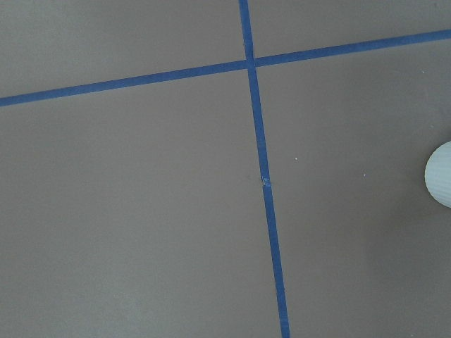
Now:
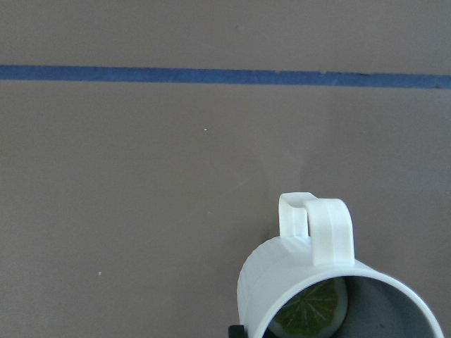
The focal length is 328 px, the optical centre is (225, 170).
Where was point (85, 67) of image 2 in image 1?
[342, 45]
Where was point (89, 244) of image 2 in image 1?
[354, 158]
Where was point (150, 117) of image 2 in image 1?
[386, 70]
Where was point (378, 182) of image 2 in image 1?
out of view
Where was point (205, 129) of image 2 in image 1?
[423, 72]
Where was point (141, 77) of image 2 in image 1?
[378, 46]
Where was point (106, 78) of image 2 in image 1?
[356, 50]
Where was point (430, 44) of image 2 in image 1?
out of view
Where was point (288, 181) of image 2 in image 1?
out of view
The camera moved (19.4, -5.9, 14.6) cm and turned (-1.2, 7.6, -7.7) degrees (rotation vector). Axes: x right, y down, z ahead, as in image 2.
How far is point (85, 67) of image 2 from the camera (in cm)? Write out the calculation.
Same point in image 1: (342, 45)
Lens distortion: small
Without the rotation = (342, 45) rotated by (1.2, -7.6, 7.7) degrees = (311, 56)
Parallax in x = 311 - 85 = 226 px
Pixels from centre = 311 - 225 = 86 px
Depth = (focal length * move right - pixels from centre * move ahead) / parallax = (328 * 19.4 - 86 * 14.6) / 226 = (6363.2 - 1255.6) / 226 = 5107.6 / 226 = 22.6 cm
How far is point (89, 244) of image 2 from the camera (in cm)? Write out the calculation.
Same point in image 1: (354, 158)
Lens distortion: small
Without the rotation = (354, 158) rotated by (1.2, -7.6, 7.7) degrees = (307, 166)
Parallax in x = 307 - 89 = 218 px
Pixels from centre = 307 - 225 = 82 px
Depth = (focal length * move right - pixels from centre * move ahead) / parallax = (328 * 19.4 - 82 * 14.6) / 218 = (6363.2 - 1197.2) / 218 = 5166 / 218 = 23.7 cm
